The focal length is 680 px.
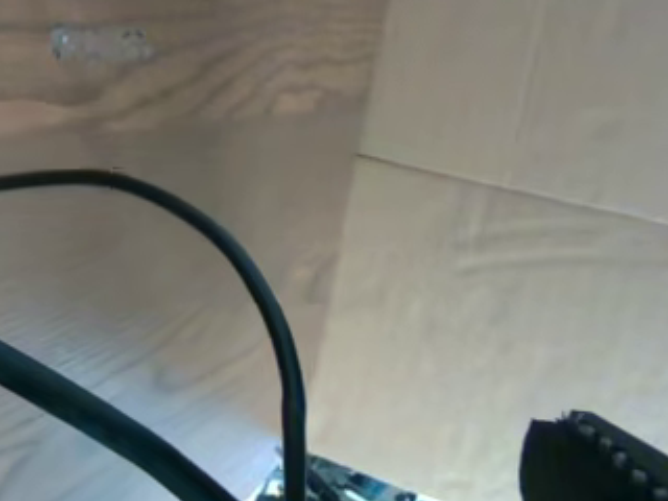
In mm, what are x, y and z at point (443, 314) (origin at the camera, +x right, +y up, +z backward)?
(127, -74, -830)

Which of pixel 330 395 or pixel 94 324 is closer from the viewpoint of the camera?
pixel 94 324

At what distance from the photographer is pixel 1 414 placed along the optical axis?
338 millimetres

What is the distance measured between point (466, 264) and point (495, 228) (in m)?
0.053

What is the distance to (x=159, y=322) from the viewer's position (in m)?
0.474

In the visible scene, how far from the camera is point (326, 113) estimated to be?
679 millimetres

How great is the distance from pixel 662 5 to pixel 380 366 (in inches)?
19.68

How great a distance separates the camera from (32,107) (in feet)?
0.975

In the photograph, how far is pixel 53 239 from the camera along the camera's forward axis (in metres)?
0.339

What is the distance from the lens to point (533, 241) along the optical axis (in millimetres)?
779

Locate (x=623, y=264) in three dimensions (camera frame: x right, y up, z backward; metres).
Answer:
(0.301, -0.013, -0.754)

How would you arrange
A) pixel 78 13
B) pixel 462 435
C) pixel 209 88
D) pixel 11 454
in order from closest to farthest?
1. pixel 78 13
2. pixel 11 454
3. pixel 209 88
4. pixel 462 435

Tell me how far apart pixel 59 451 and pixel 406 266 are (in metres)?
0.511

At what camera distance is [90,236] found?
1.207 ft

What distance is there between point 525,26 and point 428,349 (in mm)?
384

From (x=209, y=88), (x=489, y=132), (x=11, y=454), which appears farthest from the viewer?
(x=489, y=132)

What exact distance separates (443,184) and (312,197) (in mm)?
173

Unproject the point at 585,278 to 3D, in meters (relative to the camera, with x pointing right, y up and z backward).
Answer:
(0.268, -0.029, -0.770)

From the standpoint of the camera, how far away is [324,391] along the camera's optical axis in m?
0.906

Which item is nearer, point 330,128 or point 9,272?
point 9,272

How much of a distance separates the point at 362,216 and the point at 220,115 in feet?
1.265

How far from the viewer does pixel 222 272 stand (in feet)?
1.799

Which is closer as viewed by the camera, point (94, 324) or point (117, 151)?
point (117, 151)
